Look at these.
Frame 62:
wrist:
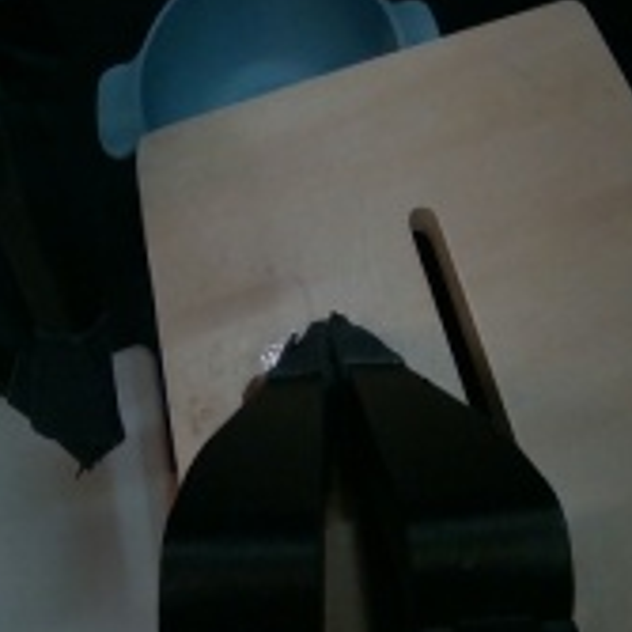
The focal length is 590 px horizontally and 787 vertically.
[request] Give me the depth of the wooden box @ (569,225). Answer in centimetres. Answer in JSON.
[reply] {"estimate_cm": 16.1}
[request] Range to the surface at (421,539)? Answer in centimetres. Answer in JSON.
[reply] {"estimate_cm": 7.3}
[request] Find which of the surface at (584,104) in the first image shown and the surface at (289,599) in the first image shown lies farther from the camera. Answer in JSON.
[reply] {"estimate": "surface at (584,104) in the first image shown"}
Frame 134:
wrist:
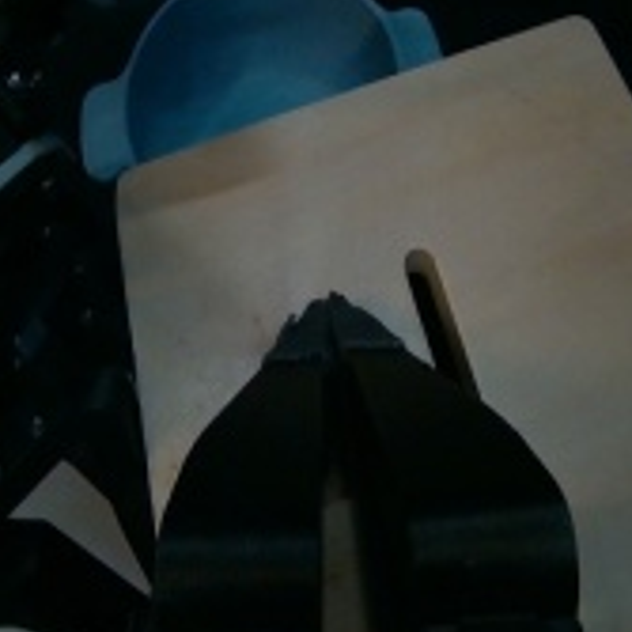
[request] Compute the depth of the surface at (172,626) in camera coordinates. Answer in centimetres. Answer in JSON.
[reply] {"estimate_cm": 7.1}
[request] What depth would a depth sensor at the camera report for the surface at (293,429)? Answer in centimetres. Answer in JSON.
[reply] {"estimate_cm": 9.3}
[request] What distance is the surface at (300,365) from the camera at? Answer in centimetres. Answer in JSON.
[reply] {"estimate_cm": 11.4}
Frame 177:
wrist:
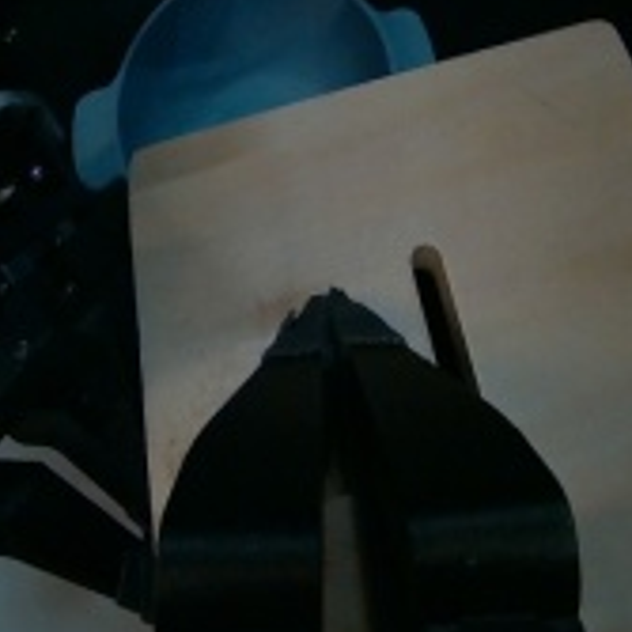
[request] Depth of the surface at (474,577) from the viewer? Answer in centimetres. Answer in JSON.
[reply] {"estimate_cm": 7.2}
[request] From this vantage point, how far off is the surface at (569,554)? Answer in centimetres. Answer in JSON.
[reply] {"estimate_cm": 7.3}
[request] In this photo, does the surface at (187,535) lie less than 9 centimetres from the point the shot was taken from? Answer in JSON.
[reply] {"estimate": true}
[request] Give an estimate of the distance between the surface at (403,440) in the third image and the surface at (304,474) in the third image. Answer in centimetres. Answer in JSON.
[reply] {"estimate_cm": 1.6}
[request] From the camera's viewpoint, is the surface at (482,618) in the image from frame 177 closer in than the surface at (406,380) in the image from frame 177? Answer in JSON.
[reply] {"estimate": true}
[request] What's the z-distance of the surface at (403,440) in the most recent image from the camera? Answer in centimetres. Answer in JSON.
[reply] {"estimate_cm": 8.9}
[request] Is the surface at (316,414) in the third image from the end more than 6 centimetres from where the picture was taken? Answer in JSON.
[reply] {"estimate": true}
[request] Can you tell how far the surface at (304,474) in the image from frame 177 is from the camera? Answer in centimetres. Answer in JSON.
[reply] {"estimate_cm": 8.2}
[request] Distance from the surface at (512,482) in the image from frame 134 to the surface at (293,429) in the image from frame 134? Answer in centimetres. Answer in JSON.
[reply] {"estimate_cm": 3.3}
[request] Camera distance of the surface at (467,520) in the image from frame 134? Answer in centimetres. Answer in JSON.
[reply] {"estimate_cm": 7.4}
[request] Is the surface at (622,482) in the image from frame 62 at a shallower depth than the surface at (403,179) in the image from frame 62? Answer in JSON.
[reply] {"estimate": true}
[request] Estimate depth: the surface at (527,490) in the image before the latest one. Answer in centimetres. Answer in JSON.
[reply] {"estimate_cm": 7.6}
